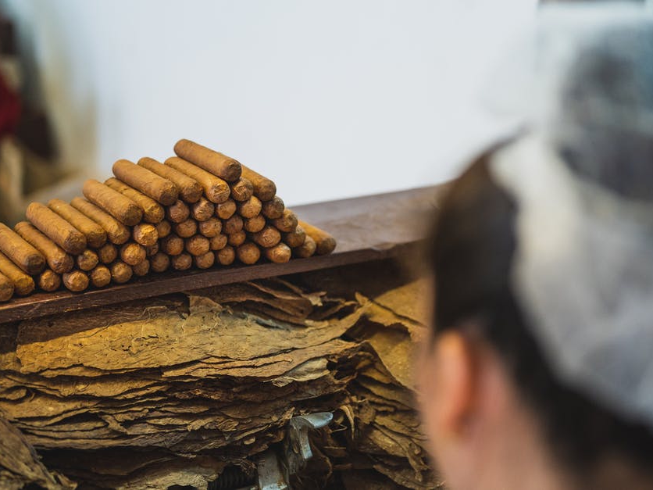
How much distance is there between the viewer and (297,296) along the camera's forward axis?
2273 millimetres

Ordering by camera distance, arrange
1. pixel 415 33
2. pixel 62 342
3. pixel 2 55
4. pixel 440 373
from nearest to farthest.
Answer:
pixel 440 373, pixel 62 342, pixel 415 33, pixel 2 55

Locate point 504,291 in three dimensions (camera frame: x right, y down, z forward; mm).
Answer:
(186, 49, 881)

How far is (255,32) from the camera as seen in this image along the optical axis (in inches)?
160

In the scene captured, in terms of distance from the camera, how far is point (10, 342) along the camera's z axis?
201cm

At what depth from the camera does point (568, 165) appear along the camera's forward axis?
2.79 feet

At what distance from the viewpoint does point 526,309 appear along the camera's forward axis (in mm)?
864

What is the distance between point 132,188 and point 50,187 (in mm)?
3740

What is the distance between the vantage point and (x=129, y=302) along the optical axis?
213cm

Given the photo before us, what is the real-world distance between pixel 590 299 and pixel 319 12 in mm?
3125

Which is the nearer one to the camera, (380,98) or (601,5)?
(601,5)

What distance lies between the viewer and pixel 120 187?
2.18 meters

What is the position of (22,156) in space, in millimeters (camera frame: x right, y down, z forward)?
(-2021, -586, 5669)

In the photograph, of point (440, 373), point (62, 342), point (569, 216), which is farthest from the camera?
point (62, 342)

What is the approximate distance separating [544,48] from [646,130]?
159 mm

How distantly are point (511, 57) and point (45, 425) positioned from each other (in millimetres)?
1433

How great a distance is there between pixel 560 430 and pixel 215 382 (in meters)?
1.33

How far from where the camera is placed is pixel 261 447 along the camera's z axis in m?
2.16

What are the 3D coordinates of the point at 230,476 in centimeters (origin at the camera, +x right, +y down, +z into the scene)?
(-24, 59, 217)

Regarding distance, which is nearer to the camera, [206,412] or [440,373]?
[440,373]

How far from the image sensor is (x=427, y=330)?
107cm

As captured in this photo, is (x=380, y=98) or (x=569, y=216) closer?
(x=569, y=216)

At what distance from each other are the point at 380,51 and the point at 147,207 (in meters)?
1.96
